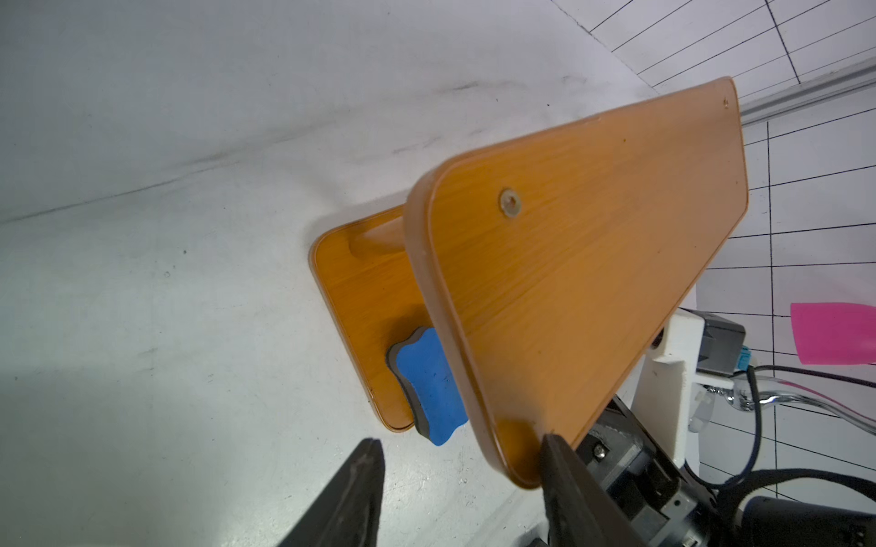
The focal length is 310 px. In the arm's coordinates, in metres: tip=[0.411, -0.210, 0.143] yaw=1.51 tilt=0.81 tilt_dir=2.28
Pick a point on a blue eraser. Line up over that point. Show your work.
Blue eraser: pixel (415, 358)
Spot straight below the gripper: (332, 369)
Offset right in the image ≈ 0.044 m
Offset up in the image ≈ 0.007 m
Image right, in the arm's axes = (cos(yaw), sin(yaw)) = (cos(1.51), sin(1.51)) = (0.061, 0.998)
Image up, in the arm's axes = (-sin(yaw), cos(yaw)) = (-0.998, 0.061)
Move = offset right × image right + offset up × image up = 0.044 × (0.061, 0.998) + 0.007 × (-0.998, 0.061) = (-0.004, 0.044) m
Goal = tip + move = (0.411, -0.210) + (-0.004, 0.044) = (0.407, -0.166) m
Length of the move = √((-0.004)² + 0.044²) = 0.044 m
Lined up before the move (within 0.02 m)? 0.044 ≥ 0.02, so no
